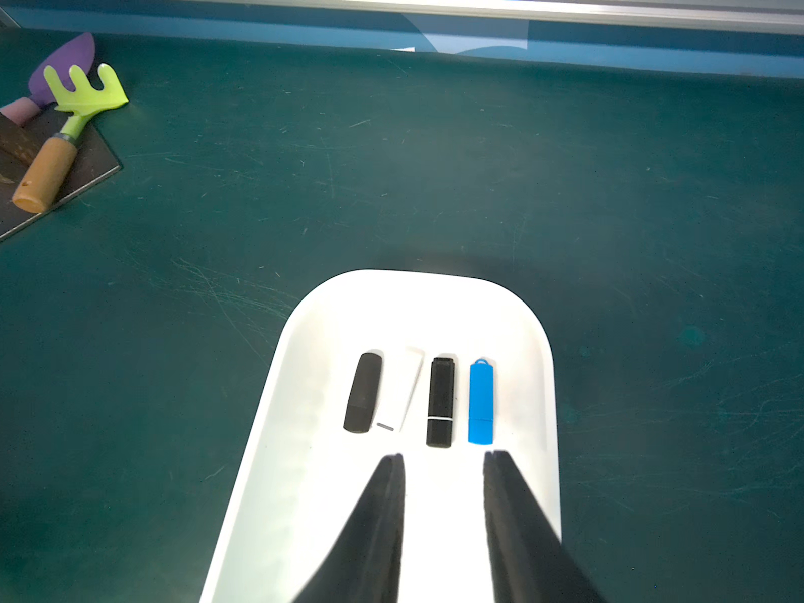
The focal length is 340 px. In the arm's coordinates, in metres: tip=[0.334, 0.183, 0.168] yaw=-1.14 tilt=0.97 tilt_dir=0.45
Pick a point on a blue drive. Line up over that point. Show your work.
Blue drive: at (480, 402)
Where the gripper would land: (444, 486)
Error right in the image ≈ 0.027 m
Error up in the image ≈ 0.051 m
Image right, in the arm's axes = (cos(yaw), sin(yaw)) = (cos(-1.14), sin(-1.14)) = (0.418, -0.909)
Image up, in the arm's axes = (-sin(yaw), cos(yaw)) = (0.909, 0.418)
Move = error right · image right + error up · image up = 0.027 · (0.418, -0.909) + 0.051 · (0.909, 0.418) = (0.058, -0.003) m
New position = tip + move = (0.334, 0.183) + (0.058, -0.003) = (0.392, 0.180) m
Distance to move = √(0.058² + (-0.003)²) = 0.058 m
Lined up before moving (within 0.02 m)? 0.058 ≥ 0.02, so no
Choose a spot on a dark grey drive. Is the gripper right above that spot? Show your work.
Dark grey drive: at (363, 391)
Where the gripper would land: (444, 486)
Error right in the image ≈ -0.059 m
Error up in the image ≈ 0.058 m
Image right, in the arm's axes = (cos(yaw), sin(yaw)) = (cos(-1.14), sin(-1.14)) = (0.418, -0.909)
Image up, in the arm's axes = (-sin(yaw), cos(yaw)) = (0.909, 0.418)
Move = error right · image right + error up · image up = -0.059 · (0.418, -0.909) + 0.058 · (0.909, 0.418) = (0.028, 0.078) m
New position = tip + move = (0.334, 0.183) + (0.028, 0.078) = (0.362, 0.261) m
Distance to move = √(0.028² + 0.078²) = 0.083 m
Lined up (within 0.02 m)? 0.083 ≥ 0.02, so no
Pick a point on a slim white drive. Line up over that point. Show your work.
Slim white drive: at (404, 389)
Where the gripper would land: (444, 486)
Error right in the image ≈ -0.030 m
Error up in the image ≈ 0.060 m
Image right, in the arm's axes = (cos(yaw), sin(yaw)) = (cos(-1.14), sin(-1.14)) = (0.418, -0.909)
Image up, in the arm's axes = (-sin(yaw), cos(yaw)) = (0.909, 0.418)
Move = error right · image right + error up · image up = -0.030 · (0.418, -0.909) + 0.060 · (0.909, 0.418) = (0.042, 0.052) m
New position = tip + move = (0.334, 0.183) + (0.042, 0.052) = (0.376, 0.235) m
Distance to move = √(0.042² + 0.052²) = 0.067 m
Lined up before moving (within 0.02 m)? 0.067 ≥ 0.02, so no
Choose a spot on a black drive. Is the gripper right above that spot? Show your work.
Black drive: at (440, 402)
Where the gripper would land: (444, 486)
Error right in the image ≈ -0.002 m
Error up in the image ≈ 0.050 m
Image right, in the arm's axes = (cos(yaw), sin(yaw)) = (cos(-1.14), sin(-1.14)) = (0.418, -0.909)
Image up, in the arm's axes = (-sin(yaw), cos(yaw)) = (0.909, 0.418)
Move = error right · image right + error up · image up = -0.002 · (0.418, -0.909) + 0.050 · (0.909, 0.418) = (0.045, 0.023) m
New position = tip + move = (0.334, 0.183) + (0.045, 0.023) = (0.379, 0.206) m
Distance to move = √(0.045² + 0.023²) = 0.051 m
Lined up (within 0.02 m)? 0.051 ≥ 0.02, so no
